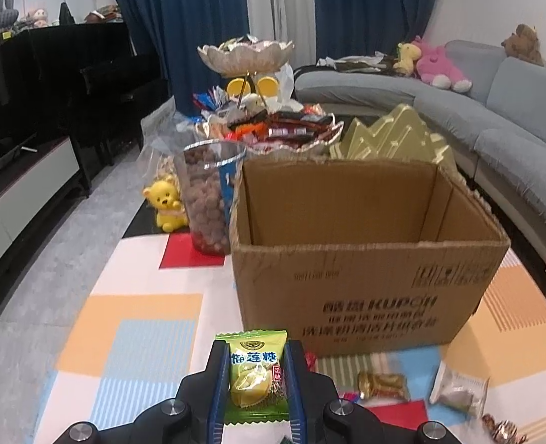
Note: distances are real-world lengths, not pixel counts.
* **measured distance point (363, 162) to point (50, 200):** 1.5 metres
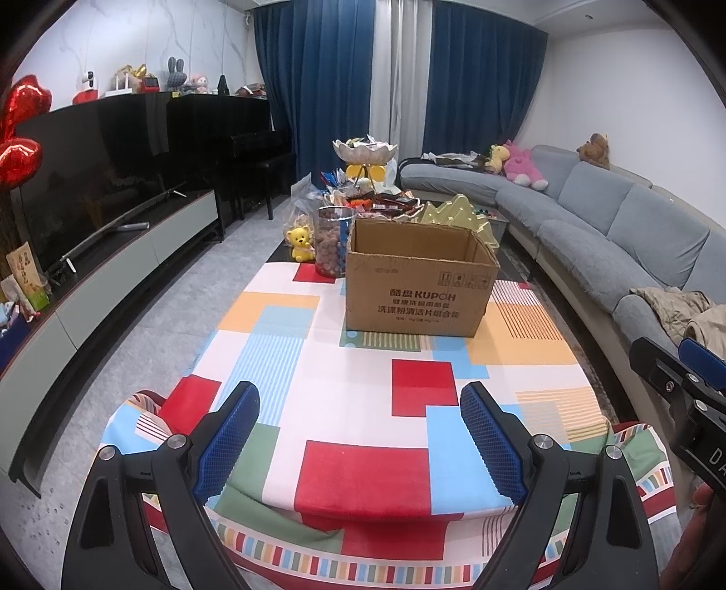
* **measured distance point (257, 192) to point (432, 148):** 1.8 metres
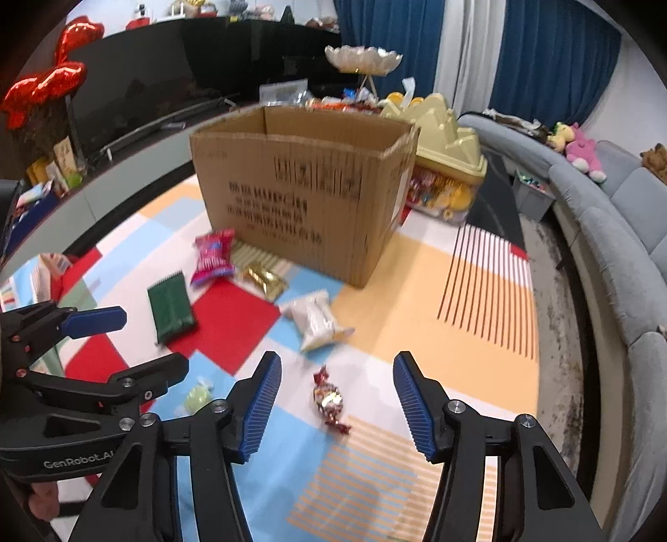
* **measured distance point (321, 422) to point (544, 315):** 1.0 metres
